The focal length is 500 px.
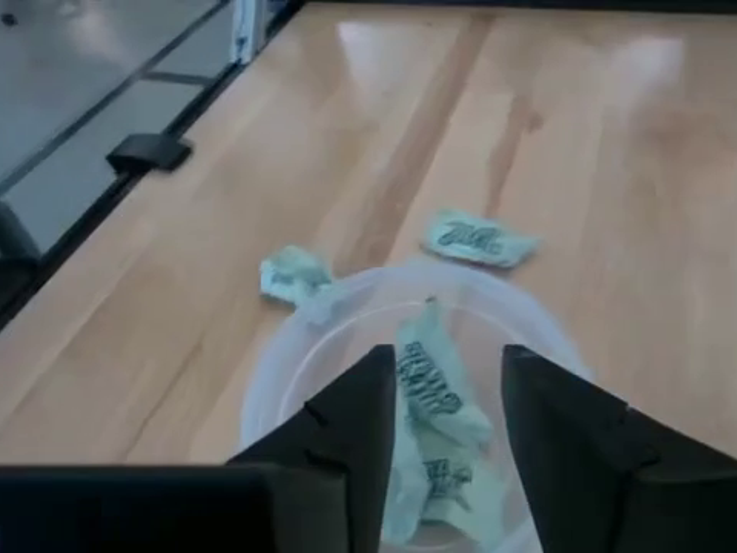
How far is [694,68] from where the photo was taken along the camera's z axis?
1.021ft

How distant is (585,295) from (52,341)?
263 mm

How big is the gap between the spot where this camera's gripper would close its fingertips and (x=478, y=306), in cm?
7.4

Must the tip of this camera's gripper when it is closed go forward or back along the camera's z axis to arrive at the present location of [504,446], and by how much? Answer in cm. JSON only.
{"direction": "forward", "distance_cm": 7.3}

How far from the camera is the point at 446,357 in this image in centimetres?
18.2

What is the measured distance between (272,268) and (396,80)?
0.614 feet

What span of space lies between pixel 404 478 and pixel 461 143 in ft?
0.68

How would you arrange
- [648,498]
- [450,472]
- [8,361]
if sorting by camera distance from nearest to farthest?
[648,498], [450,472], [8,361]

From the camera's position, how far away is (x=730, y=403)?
18.0 cm

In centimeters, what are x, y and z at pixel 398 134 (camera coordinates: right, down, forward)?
(2.0, -9.1, 31.8)

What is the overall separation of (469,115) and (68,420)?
0.905ft

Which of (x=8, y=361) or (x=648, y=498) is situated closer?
(x=648, y=498)

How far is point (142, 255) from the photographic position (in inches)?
11.36

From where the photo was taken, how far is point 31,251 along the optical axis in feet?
1.00

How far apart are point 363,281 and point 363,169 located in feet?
0.45

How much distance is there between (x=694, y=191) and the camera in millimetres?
247

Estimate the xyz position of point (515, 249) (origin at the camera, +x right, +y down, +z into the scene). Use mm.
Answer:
(72, -13, 241)

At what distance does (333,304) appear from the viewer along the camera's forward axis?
0.18 metres

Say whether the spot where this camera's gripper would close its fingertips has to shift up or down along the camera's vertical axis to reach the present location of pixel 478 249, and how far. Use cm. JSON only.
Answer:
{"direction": "up", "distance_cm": 3.2}

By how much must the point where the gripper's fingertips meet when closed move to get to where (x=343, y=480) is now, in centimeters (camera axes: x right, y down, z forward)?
(-2.0, 0.4, -5.3)

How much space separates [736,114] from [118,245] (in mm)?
370

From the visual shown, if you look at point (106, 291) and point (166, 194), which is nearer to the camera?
point (106, 291)

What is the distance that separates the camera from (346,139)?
1.066 ft

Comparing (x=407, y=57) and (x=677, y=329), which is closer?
(x=677, y=329)

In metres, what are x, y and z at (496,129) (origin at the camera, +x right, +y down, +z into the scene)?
(0.080, -0.091, 0.305)

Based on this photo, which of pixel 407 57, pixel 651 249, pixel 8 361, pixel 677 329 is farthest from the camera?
pixel 407 57

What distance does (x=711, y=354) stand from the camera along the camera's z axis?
0.633 ft
